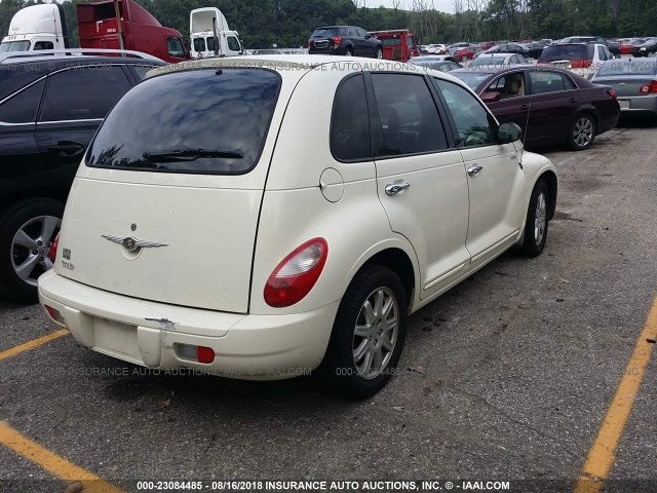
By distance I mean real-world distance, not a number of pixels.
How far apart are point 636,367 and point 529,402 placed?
834 mm

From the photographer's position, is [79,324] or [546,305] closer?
[79,324]

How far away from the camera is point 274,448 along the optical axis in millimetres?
2879

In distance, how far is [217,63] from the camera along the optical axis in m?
3.39

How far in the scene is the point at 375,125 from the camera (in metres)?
3.40

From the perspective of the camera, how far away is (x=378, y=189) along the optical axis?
3250mm

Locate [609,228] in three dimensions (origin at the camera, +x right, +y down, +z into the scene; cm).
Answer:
(298, -19, 654)

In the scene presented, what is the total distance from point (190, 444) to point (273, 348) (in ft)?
2.23

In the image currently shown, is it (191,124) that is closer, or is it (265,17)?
(191,124)

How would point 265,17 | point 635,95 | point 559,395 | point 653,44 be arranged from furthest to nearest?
1. point 265,17
2. point 653,44
3. point 635,95
4. point 559,395

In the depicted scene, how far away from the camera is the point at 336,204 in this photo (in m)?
2.98

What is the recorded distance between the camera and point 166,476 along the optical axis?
8.84 ft

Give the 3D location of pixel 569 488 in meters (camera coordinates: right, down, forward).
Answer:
(1.01, 1.02, 2.59)

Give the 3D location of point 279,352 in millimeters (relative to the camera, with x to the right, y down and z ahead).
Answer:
(-215, 468, 2715)

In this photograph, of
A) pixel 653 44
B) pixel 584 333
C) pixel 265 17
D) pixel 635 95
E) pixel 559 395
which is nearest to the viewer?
pixel 559 395

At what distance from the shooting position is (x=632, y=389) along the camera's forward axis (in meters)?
3.34

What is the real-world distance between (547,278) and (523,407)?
2162 mm

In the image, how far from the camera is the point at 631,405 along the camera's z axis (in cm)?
319

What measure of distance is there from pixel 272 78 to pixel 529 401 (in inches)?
84.1

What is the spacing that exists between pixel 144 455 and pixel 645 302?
12.0ft

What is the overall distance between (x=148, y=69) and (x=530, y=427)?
14.9ft

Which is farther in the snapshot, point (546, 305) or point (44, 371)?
point (546, 305)

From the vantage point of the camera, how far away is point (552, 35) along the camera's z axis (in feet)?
239
